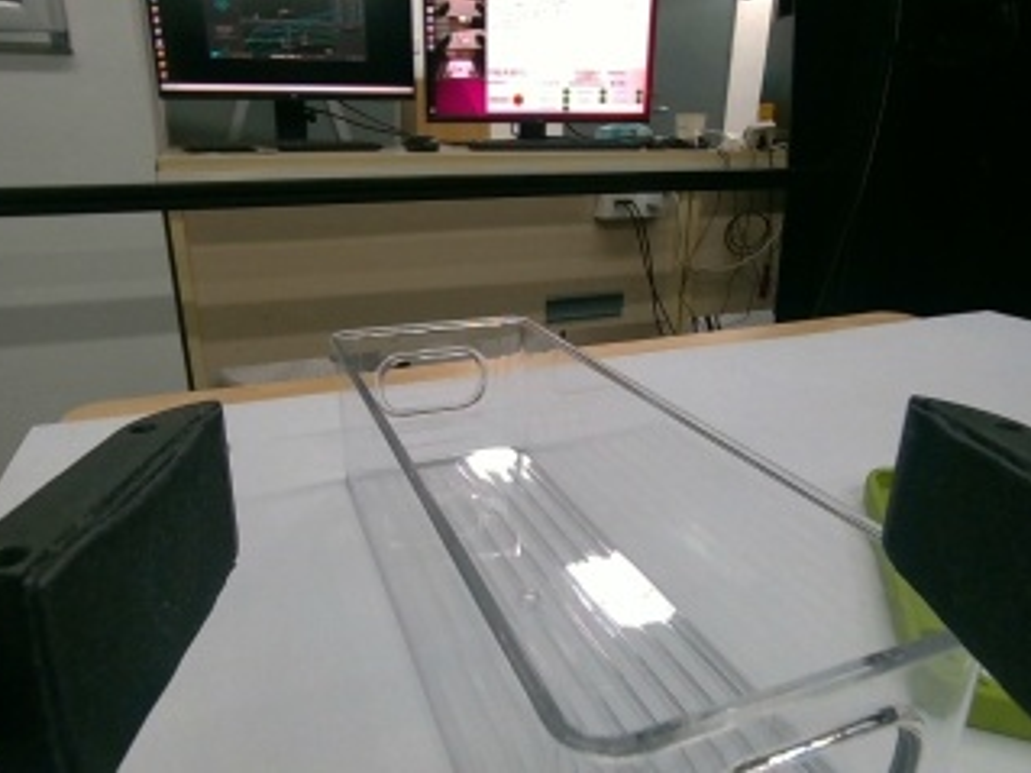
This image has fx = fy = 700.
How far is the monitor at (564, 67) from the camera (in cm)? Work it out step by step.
Actual span ~ 59.4 cm
Opposite edges: (425, 67), (651, 67)
Apparent span = 651 - 425 = 226 px
Depth = focal length * actual span / apparent span = 700 * 59.4 / 226 = 184.0 cm
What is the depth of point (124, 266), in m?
1.30
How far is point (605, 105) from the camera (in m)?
1.86
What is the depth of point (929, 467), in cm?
8.6
